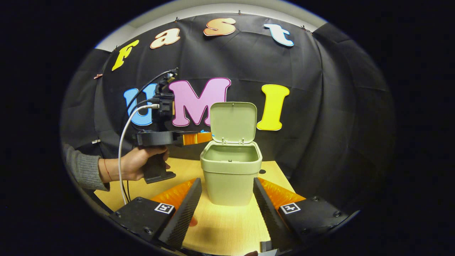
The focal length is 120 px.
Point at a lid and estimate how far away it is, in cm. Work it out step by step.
Location: (233, 115)
Edge pixels: (210, 122), (256, 122)
Span in the image = 256 - 210 = 46 px
Physical span ≈ 19.3 cm
Distance from the camera = focal length · physical span / span in the image = 120 · 19.3 / 46 = 50.3 cm
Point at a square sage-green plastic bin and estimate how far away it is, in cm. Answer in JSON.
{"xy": [231, 156], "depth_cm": 56.4}
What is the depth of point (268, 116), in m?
0.63
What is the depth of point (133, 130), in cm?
66.2
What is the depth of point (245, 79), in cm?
54.4
